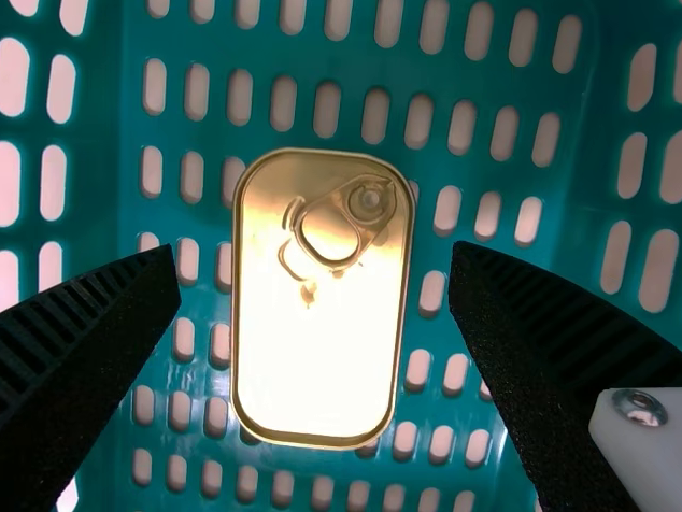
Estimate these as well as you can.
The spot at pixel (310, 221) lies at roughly 5.2 inches from the camera.
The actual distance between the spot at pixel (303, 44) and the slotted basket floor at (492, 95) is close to 3.1 inches.
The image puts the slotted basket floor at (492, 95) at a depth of 6.7 inches.
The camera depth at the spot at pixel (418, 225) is 7.1 inches.
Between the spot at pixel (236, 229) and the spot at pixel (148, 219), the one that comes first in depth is the spot at pixel (236, 229).
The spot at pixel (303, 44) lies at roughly 6.6 inches from the camera.
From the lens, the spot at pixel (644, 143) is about 5.7 inches away.
